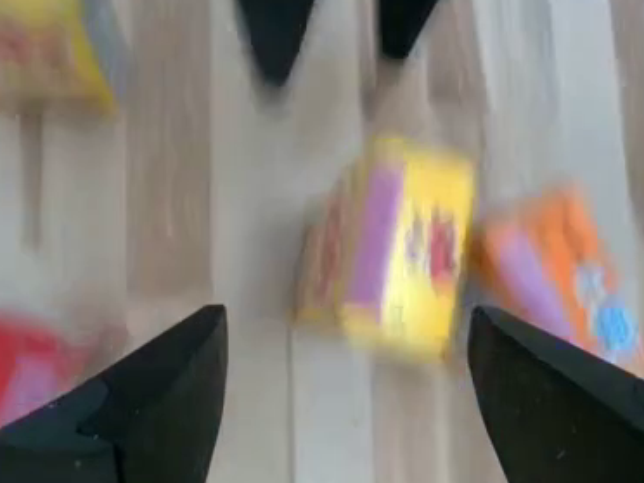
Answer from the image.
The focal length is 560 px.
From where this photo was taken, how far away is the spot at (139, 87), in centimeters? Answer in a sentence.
From where the picture was taken, the spot at (139, 87) is about 31.5 centimeters away.
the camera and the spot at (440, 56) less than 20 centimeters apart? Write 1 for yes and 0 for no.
0
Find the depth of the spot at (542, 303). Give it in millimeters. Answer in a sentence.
The spot at (542, 303) appears at a camera distance of 215 millimeters.
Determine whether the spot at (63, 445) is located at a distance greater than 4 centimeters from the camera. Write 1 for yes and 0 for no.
1
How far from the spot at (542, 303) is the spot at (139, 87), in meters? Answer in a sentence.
The spot at (542, 303) lies at a distance from the spot at (139, 87) of about 0.240 meters.
